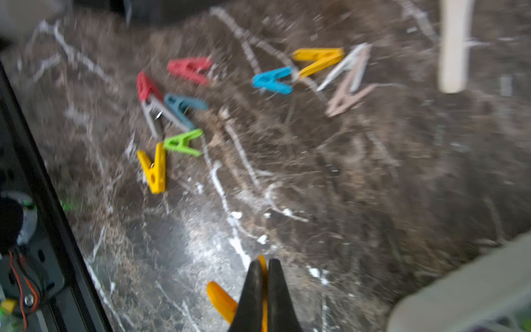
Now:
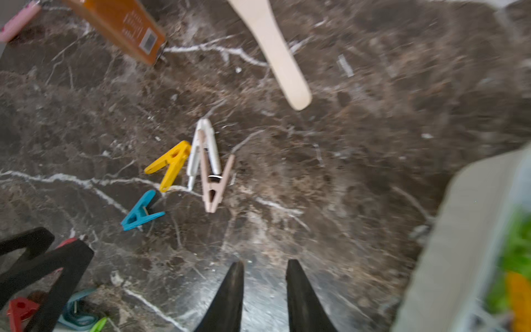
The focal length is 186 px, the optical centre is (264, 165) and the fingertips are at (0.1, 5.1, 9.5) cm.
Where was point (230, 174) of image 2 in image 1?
[359, 100]
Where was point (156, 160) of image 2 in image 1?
[309, 48]
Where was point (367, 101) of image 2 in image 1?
[506, 123]
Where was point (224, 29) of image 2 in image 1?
out of view
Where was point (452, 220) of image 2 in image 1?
out of view
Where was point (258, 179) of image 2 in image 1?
[378, 119]
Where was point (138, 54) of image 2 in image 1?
out of view
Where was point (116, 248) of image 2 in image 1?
[236, 92]
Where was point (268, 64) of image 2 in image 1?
[438, 41]
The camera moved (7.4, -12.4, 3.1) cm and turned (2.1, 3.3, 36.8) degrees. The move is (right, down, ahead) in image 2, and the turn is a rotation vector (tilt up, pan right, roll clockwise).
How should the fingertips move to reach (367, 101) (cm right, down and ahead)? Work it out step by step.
Match in image 1: (506, 123)
Lens distortion: small
Without the rotation = (506, 123) rotated by (-2.1, -3.3, -36.8) degrees = (412, 10)
Shift in y = 10 − 101 = -91 px
Pixels from centre = 10 − 165 = -155 px
Depth = (focal length × move down − pixels from centre × move ahead) ÷ shift = (186 × (-12.4) − (-155) × 3.1) ÷ (-91) = (-2306.4 − (-480.5)) ÷ (-91) = -1825.9 ÷ (-91) = 20.1 cm
Right of the camera ≈ 11.2 cm
Down from the camera ≈ -6.3 cm
Offset = (right, down, depth) − fingertips = (11.2, -6.3, 20.1) − (0.1, 5.1, 9.5) = (11.1, -11.4, 10.6) cm
Between the fingers? no
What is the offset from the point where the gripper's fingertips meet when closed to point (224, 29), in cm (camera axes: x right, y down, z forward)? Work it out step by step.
Match in image 1: out of view, so can't triangulate
Depth by eye ≈ 22.8 cm
Right of the camera ≈ -4.8 cm
Down from the camera ≈ -15.5 cm
Offset = (right, down, depth) − fingertips = (-4.8, -15.5, 22.8) − (0.1, 5.1, 9.5) = (-4.9, -20.6, 13.3) cm
Between the fingers? no
